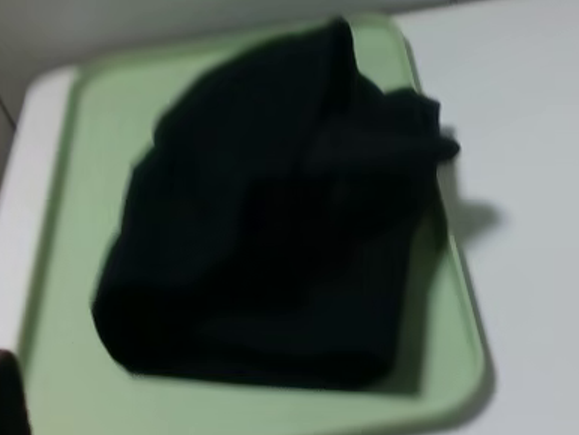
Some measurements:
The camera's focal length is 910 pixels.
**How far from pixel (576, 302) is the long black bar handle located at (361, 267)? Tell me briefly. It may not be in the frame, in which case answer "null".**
null

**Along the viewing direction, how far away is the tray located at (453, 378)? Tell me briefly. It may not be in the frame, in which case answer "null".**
The distance between the lens and the tray located at (453, 378) is 47.8 cm.

